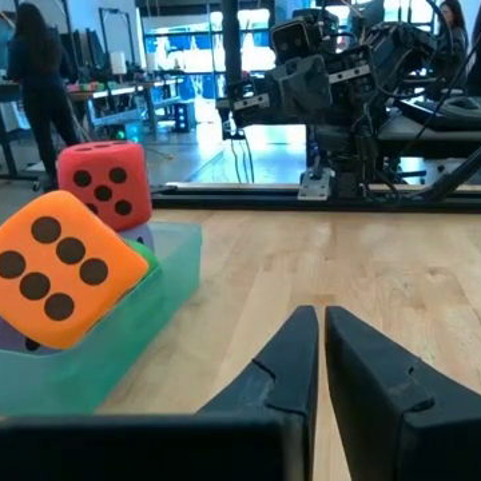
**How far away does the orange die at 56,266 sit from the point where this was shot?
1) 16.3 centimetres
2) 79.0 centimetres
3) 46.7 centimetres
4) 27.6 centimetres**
4

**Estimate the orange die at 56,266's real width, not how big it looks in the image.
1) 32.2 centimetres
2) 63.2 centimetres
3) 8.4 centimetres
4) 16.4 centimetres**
3

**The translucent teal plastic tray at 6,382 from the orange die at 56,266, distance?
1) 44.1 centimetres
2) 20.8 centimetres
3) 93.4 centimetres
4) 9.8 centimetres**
4

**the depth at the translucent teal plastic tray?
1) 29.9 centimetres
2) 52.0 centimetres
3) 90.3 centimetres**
1

